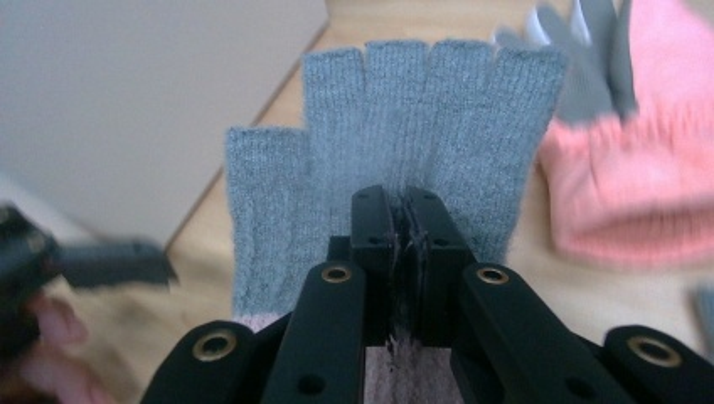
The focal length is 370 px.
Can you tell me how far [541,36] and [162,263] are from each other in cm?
26.9

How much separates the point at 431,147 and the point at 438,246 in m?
0.050

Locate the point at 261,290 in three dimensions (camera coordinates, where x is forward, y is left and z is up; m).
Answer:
(0.129, 0.033, -0.031)

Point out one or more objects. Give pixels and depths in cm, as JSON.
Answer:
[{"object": "glove", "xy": [396, 152], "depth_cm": 12.1}]

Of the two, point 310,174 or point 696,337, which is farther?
point 696,337

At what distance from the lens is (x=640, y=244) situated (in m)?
0.168

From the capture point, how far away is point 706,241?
161 mm

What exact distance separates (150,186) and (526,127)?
0.652 feet

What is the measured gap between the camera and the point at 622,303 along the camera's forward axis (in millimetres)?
167

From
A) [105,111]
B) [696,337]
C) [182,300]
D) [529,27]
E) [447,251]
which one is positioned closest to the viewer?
[447,251]

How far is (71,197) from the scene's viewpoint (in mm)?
175

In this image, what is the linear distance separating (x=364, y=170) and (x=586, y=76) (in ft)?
0.540

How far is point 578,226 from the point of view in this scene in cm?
16.2

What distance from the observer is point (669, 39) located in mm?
193

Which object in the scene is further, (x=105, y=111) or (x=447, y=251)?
(x=105, y=111)

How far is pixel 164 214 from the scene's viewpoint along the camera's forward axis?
0.734ft

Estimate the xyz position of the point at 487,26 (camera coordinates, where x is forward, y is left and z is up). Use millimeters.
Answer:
(309, -112, 151)

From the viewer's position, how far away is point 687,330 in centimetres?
15.7
